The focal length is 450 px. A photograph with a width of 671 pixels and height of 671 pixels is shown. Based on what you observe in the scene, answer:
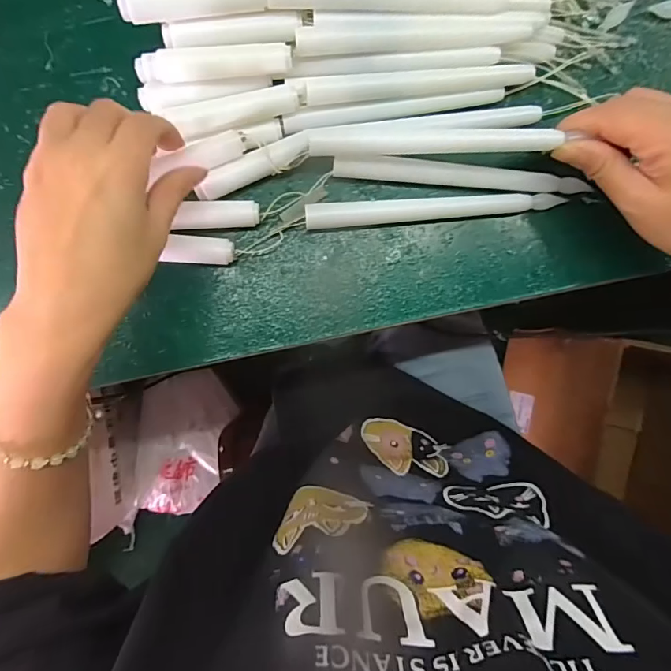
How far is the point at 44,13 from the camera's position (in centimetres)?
28.9

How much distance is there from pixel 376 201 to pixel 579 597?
0.250 metres

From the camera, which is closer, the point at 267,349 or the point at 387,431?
the point at 267,349

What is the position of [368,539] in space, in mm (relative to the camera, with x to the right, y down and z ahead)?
(19, 122, 286)

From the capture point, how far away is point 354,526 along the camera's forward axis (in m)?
0.299

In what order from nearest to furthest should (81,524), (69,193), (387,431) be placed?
1. (69,193)
2. (81,524)
3. (387,431)

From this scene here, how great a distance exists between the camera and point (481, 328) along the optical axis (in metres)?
0.525

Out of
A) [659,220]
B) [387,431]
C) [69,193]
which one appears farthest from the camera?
[387,431]

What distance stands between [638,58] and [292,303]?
0.293m

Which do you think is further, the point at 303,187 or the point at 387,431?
the point at 387,431

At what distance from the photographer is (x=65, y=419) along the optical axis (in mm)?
223

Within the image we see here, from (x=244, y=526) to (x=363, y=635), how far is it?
0.142 meters

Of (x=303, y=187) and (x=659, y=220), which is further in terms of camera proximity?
(x=303, y=187)

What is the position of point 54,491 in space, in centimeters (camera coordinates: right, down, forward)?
(-16.1, 8.8, 25.6)

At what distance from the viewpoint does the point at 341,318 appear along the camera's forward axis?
30.7 centimetres

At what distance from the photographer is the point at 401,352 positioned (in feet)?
1.675

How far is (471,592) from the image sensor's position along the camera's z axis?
0.822 feet

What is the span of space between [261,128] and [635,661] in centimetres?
33.8

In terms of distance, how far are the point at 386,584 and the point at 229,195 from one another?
0.253 meters

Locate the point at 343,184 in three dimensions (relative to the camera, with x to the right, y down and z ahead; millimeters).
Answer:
(5, -107, 304)

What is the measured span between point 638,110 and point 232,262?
25.2 cm

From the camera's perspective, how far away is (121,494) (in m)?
0.960

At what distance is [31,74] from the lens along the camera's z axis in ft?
0.955
